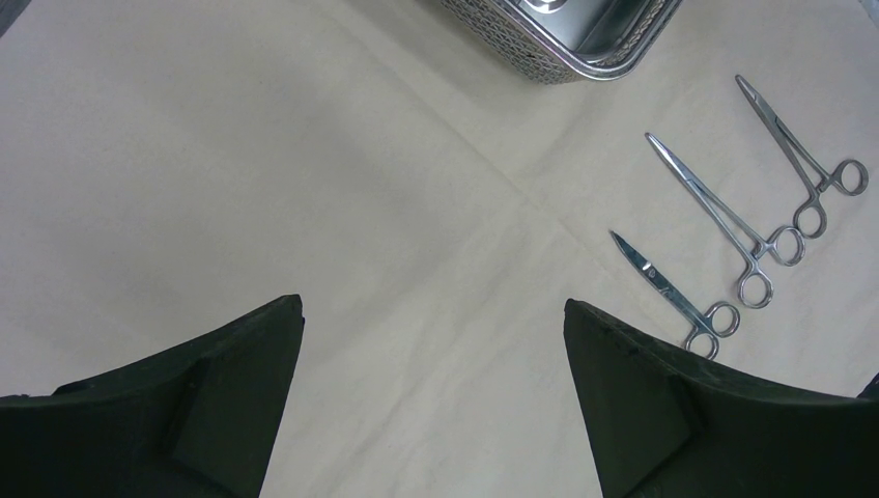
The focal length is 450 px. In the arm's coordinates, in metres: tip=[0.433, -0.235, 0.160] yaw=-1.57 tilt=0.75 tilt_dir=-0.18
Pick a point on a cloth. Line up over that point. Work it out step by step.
Cloth: at (266, 149)
Where the gripper would land: (399, 251)
Offset right in the image ~ -0.076 m
Offset up in the image ~ 0.062 m
Image right, in the arm's axes = (cos(yaw), sin(yaw)) = (cos(-1.57), sin(-1.57)) = (0.001, -1.000)
Image up, in the arm's axes = (-sin(yaw), cos(yaw)) = (1.000, 0.001)
Move = offset right * image right + offset up * image up = -0.076 * (0.001, -1.000) + 0.062 * (1.000, 0.001) = (0.062, 0.076) m
Goal = tip + move = (0.433, -0.235) + (0.062, 0.076) = (0.495, -0.159) m
Distance to move = sqrt(0.062**2 + 0.076**2) = 0.098 m
Lined up already (within 0.02 m)? 0.098 >= 0.02, so no
